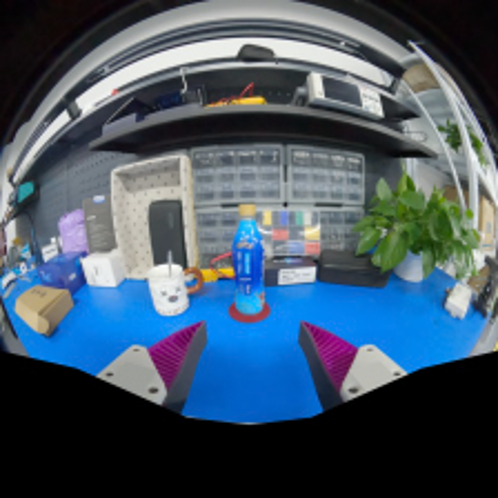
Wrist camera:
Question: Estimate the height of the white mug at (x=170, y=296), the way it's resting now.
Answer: 9.5 cm

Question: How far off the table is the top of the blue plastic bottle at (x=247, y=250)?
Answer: 21.1 cm

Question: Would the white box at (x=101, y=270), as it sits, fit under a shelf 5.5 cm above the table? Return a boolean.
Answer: False

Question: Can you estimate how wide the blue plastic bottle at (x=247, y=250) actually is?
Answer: 5.8 cm

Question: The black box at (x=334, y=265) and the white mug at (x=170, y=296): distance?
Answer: 40.3 cm

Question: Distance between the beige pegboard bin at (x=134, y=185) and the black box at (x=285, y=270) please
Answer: 53.5 cm

